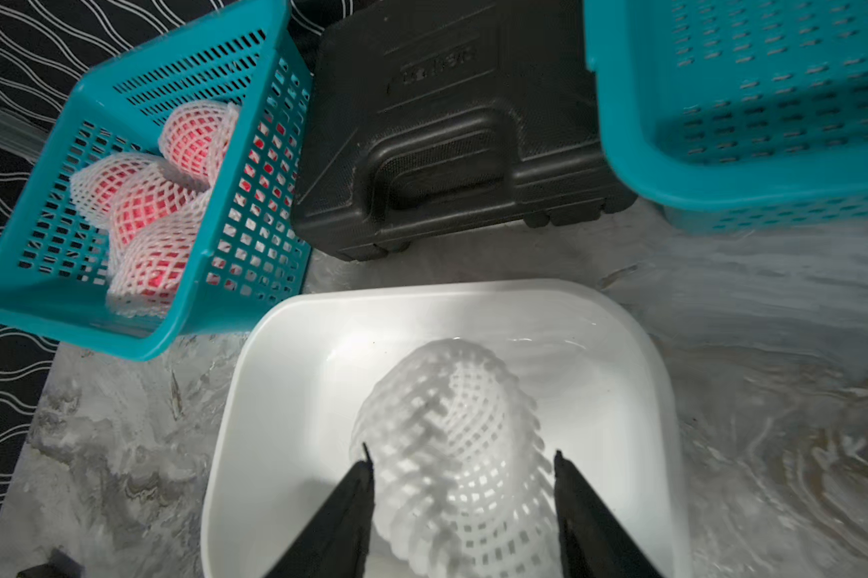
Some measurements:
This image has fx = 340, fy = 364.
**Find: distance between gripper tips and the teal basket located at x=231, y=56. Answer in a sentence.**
The gap between the jaw tips and the teal basket located at x=231, y=56 is about 0.387 m.

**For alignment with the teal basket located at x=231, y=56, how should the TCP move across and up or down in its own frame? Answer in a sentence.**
To line the gripper up with the teal basket located at x=231, y=56 in its own frame, it should move 0.214 m to the left and 0.129 m up.

